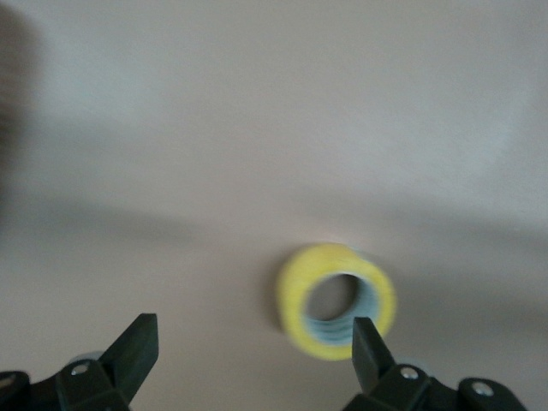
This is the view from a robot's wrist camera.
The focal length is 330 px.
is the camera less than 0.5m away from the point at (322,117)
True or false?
true

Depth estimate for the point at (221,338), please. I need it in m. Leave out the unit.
0.365

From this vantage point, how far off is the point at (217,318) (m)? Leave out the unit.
0.360

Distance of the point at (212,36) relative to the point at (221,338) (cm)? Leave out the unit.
31.1

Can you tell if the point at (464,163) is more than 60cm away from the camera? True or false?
false

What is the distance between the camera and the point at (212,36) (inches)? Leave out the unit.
12.3

